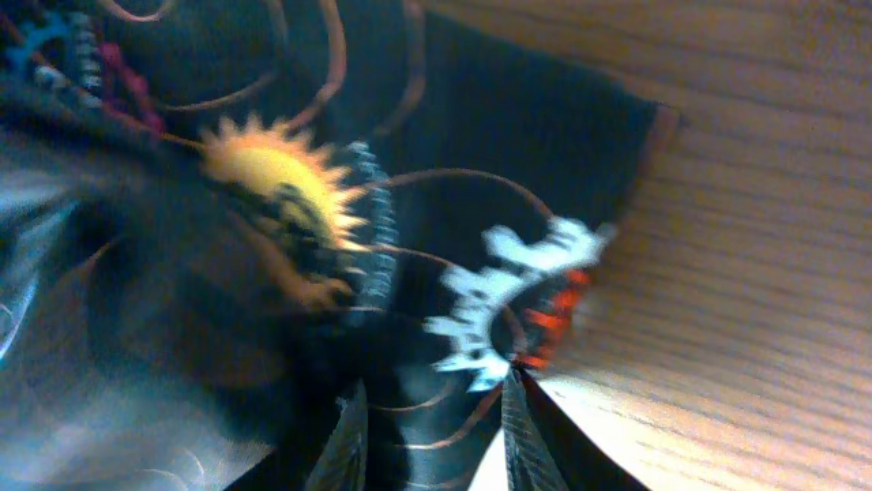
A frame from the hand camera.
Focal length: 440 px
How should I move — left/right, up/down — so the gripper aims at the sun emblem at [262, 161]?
left by 35 mm and up by 49 mm

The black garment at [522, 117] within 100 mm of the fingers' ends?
yes

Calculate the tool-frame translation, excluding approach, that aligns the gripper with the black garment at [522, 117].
right by 17 mm and up by 58 mm

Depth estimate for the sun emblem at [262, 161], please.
91 mm

